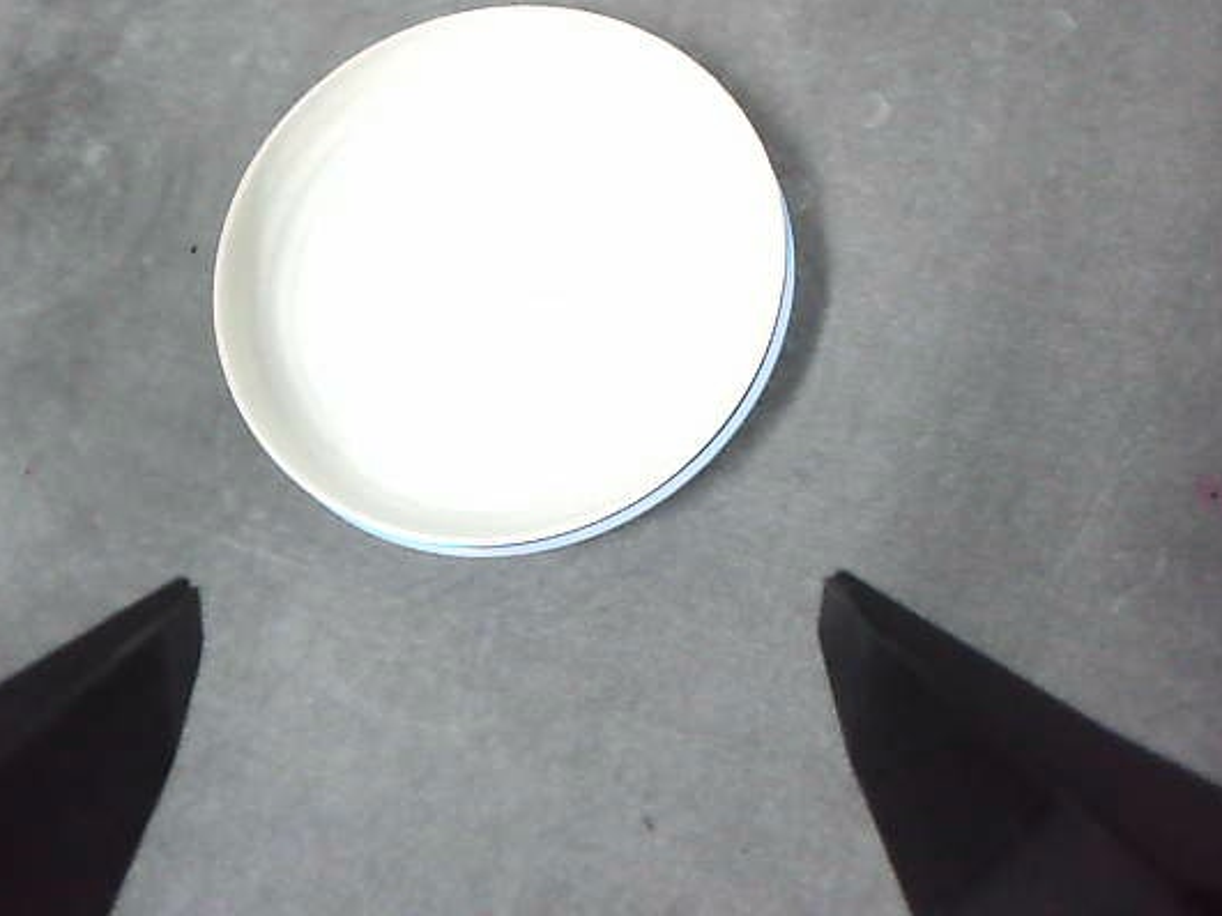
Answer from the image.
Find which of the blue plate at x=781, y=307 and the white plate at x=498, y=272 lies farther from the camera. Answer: The white plate.
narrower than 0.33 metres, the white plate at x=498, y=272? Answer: Yes.
